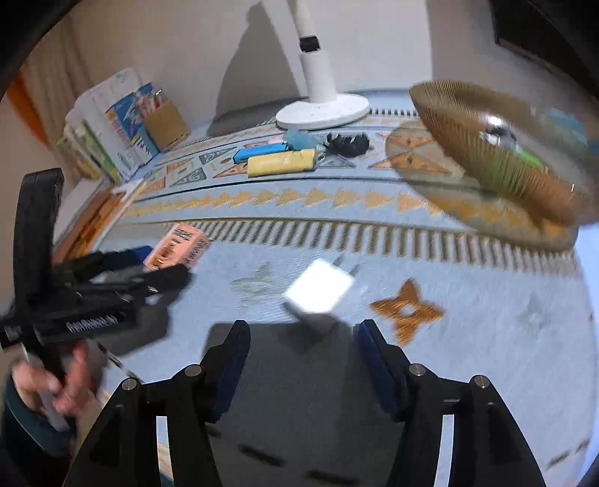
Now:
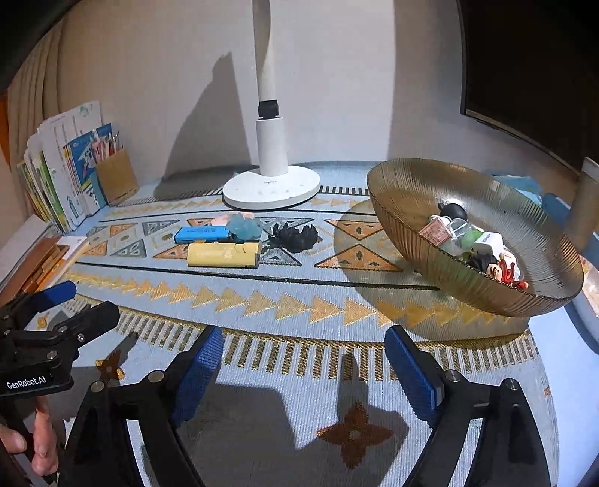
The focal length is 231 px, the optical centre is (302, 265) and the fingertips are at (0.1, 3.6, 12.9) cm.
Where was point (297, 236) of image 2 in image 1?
[349, 144]
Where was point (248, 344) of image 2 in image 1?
[307, 228]
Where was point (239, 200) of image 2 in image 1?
[292, 123]
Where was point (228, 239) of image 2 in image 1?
[285, 150]
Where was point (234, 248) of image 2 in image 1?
[292, 155]
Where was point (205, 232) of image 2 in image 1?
[263, 149]
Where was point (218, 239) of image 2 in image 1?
[276, 152]
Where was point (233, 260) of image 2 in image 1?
[292, 165]
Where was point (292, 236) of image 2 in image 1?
[345, 144]
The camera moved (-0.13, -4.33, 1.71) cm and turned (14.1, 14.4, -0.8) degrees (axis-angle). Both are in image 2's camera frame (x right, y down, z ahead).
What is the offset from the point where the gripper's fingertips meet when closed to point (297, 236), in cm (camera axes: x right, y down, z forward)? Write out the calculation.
Match in image 1: (349, 144)
Lens distortion: too large to triangulate
Depth ≈ 23.4 cm
Right of the camera = (x − centre x) × depth ÷ focal length = (297 − 302) × 23.4 ÷ 231 = -0.5 cm
Down from the camera = (y − centre y) × depth ÷ focal length = (236 − 265) × 23.4 ÷ 231 = -2.9 cm
Offset = (right, down, depth) − fingertips = (-0.5, -2.9, 23.4) − (0.1, 3.6, 12.9) = (-0.6, -6.5, 10.5) cm
If I closed now, would that point be between the fingertips? no
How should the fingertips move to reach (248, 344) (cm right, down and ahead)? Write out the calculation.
Match in image 1: (307, 228)
Lens distortion: too large to triangulate
Depth ≈ 16.0 cm
Right of the camera ≈ -4.0 cm
Down from the camera ≈ 5.8 cm
Offset = (right, down, depth) − fingertips = (-4.0, 5.8, 16.0) − (0.1, 3.6, 12.9) = (-4.1, 2.2, 3.1) cm
If I closed now, would that point be between the fingertips? no
